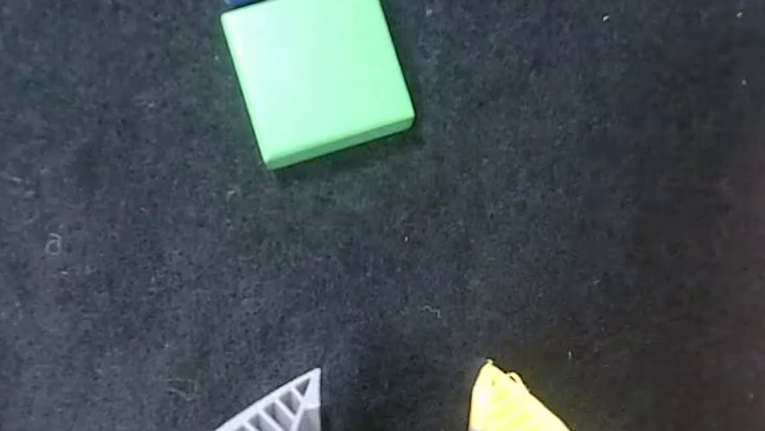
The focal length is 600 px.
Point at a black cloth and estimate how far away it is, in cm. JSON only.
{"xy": [614, 184], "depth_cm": 15.5}
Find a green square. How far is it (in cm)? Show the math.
Position in the image: (316, 72)
Opposite edges: (243, 93), (393, 47)
Span in pixels = sqrt((393 - 243)**2 + (93 - 47)**2) = 157 px
Physical span ~ 3.8 cm
Distance = focal length * physical span / span in pixels = 600 * 3.8 / 157 = 14.5 cm
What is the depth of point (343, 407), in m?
0.15
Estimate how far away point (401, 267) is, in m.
0.16
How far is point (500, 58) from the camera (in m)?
0.16
